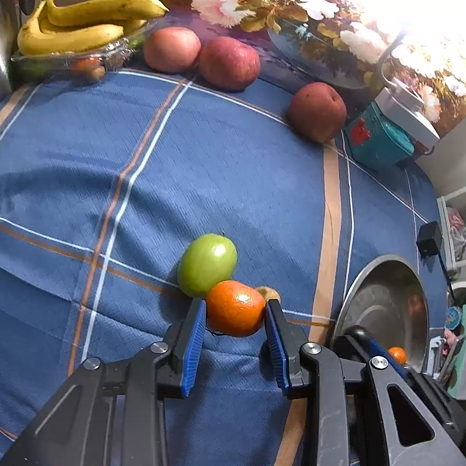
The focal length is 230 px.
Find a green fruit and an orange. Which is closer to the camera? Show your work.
Green fruit: at (207, 264), depth ≈ 15.6 cm
Orange: at (235, 308), depth ≈ 11.8 cm
Compare the depths: 11.8 < 15.6
Closer to the camera: orange
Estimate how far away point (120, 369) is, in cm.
6.9
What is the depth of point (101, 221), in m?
0.166
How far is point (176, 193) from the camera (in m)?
0.189
